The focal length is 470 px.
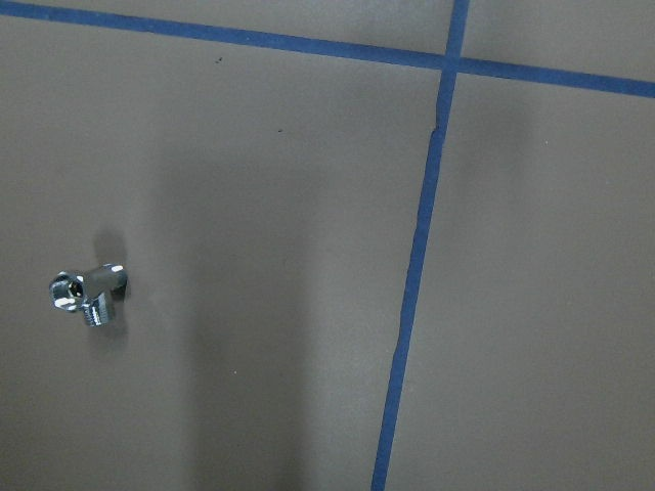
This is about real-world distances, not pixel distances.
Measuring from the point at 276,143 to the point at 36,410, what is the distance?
0.281m

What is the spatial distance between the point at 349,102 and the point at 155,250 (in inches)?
6.99

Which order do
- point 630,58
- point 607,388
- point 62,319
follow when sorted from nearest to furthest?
point 630,58 → point 607,388 → point 62,319

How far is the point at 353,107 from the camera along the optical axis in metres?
0.330

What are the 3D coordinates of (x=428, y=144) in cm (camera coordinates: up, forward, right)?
(6.9, 32.9, 6.9)

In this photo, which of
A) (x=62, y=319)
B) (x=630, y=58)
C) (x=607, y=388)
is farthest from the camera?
(x=62, y=319)

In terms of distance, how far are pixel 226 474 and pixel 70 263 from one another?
0.200m

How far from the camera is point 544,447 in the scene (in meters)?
0.344

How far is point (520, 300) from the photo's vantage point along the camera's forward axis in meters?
0.335

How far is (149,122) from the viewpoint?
341mm

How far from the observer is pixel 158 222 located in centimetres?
34.8

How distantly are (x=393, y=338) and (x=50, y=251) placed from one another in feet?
0.868

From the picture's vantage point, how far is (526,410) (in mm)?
343

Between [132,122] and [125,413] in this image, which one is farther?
[125,413]

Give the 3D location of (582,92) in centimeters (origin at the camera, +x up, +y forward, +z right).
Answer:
(10.2, 31.8, 17.1)

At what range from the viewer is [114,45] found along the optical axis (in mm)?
337

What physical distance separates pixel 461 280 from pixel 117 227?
0.254 m

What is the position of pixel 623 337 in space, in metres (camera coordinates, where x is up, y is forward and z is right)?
(-0.066, 0.333, 0.208)

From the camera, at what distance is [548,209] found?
32.7cm

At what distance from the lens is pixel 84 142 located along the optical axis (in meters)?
0.346

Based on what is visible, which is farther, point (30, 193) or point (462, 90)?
point (30, 193)

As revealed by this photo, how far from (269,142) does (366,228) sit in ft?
0.303

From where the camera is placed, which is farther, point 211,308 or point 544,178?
point 211,308
